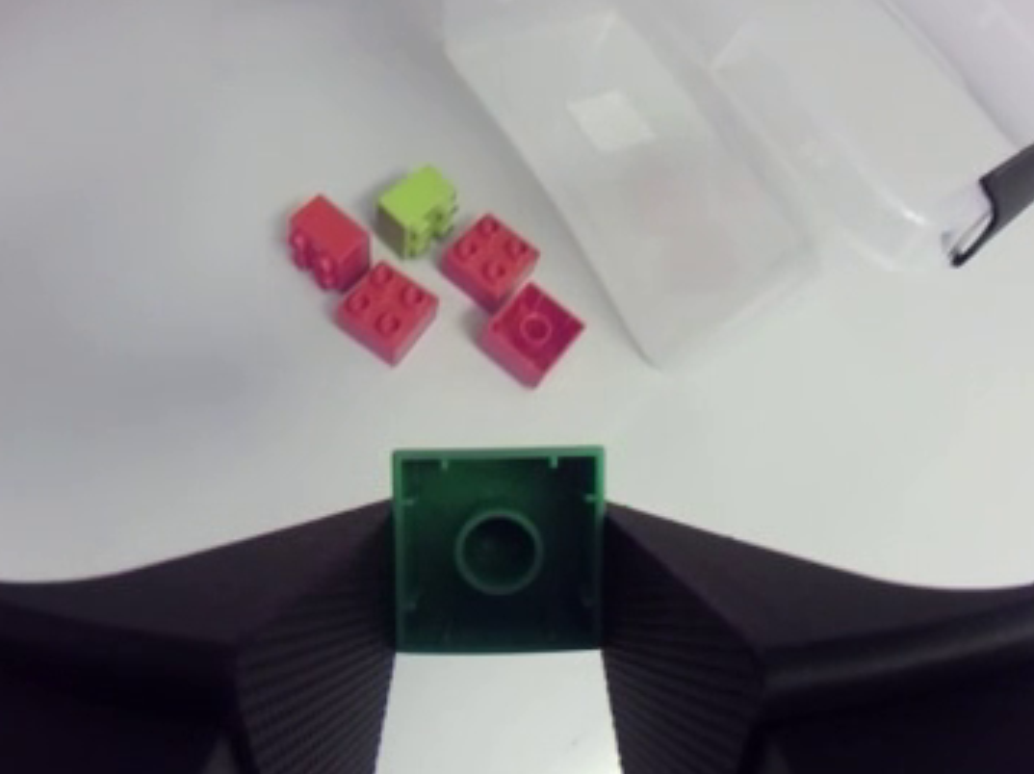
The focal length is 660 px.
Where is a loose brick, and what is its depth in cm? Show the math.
Pixel: (394, 310)
Edges: (362, 342), (412, 278)
Span in pixels = √((412 − 362)² + (342 − 278)²) = 81 px
Physical span ≈ 3.4 cm
Depth = focal length × physical span / span in pixels = 660 × 3.4 / 81 = 27.7 cm
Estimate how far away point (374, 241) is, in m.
0.30
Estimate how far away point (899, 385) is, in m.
0.33
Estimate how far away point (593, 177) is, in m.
0.34
